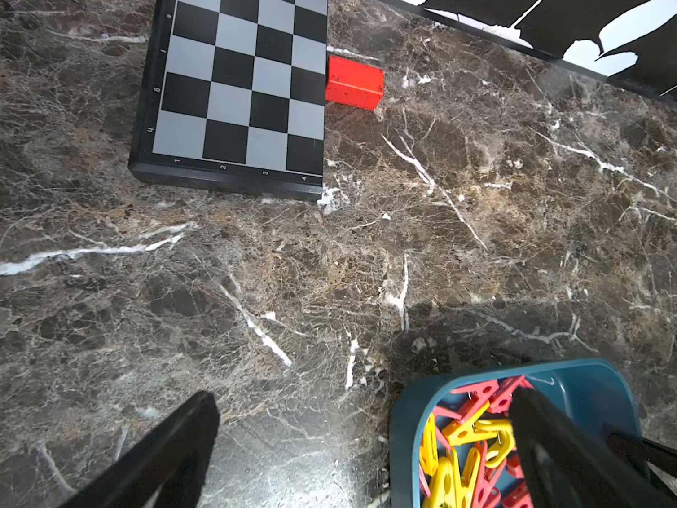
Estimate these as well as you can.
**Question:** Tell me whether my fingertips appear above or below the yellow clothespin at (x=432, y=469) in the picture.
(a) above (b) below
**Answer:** a

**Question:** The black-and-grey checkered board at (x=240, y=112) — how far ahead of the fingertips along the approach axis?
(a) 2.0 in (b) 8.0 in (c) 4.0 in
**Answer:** b

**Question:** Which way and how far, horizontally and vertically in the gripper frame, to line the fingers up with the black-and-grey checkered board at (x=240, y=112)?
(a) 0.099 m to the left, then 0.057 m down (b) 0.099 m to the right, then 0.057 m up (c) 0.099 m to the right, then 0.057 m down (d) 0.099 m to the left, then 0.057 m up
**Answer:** d

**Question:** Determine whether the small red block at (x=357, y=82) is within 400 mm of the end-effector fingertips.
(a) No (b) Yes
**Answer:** b

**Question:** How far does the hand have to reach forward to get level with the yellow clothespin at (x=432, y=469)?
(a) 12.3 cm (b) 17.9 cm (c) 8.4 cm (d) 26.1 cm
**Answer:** c

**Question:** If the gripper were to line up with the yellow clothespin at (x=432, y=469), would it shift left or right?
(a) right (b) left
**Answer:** a

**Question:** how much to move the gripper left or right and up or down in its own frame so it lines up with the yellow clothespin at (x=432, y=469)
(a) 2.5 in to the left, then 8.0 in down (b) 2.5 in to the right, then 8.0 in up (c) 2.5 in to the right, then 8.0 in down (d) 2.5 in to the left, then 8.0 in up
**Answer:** c

